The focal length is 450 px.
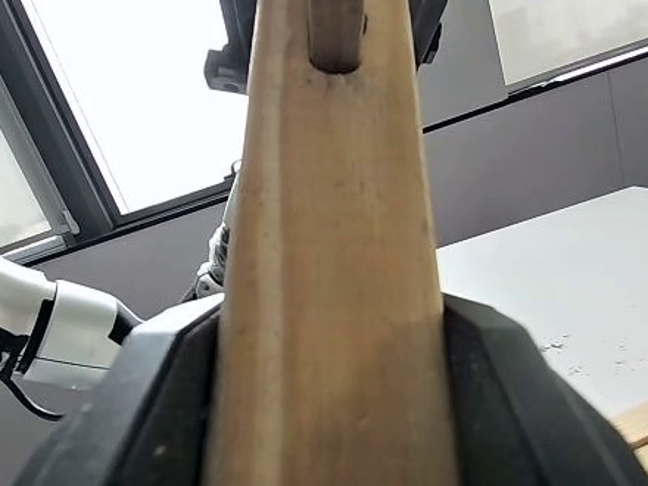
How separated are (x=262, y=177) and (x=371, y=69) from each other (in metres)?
0.040

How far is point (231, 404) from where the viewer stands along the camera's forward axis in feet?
0.260

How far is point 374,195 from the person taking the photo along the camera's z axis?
0.318ft

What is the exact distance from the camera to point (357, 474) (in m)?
0.073

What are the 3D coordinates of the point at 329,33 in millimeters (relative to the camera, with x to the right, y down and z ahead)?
(1, -47, 106)

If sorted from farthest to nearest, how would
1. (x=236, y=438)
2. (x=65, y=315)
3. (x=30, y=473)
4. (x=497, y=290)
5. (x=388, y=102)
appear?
(x=497, y=290)
(x=65, y=315)
(x=388, y=102)
(x=236, y=438)
(x=30, y=473)

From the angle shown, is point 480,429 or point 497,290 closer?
point 480,429

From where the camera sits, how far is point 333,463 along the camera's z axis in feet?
0.243

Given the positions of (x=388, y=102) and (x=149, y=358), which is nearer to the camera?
(x=149, y=358)

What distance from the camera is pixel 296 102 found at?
0.350ft

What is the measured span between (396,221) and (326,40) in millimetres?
46

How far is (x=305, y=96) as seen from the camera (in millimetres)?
107

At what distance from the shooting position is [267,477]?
7.4cm

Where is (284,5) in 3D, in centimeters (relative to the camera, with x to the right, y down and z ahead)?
(-1.0, -6.0, 12.0)

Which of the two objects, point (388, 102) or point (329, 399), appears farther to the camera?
point (388, 102)

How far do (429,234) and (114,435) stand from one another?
0.068 meters

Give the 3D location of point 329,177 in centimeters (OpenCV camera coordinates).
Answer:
(0.1, -1.4, 9.8)

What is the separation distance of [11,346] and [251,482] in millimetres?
361

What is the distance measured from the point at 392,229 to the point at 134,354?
54 mm

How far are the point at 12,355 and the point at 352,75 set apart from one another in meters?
0.368

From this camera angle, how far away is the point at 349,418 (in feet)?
0.252

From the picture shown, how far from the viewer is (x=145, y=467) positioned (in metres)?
0.061

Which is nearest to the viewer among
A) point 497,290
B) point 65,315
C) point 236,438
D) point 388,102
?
point 236,438
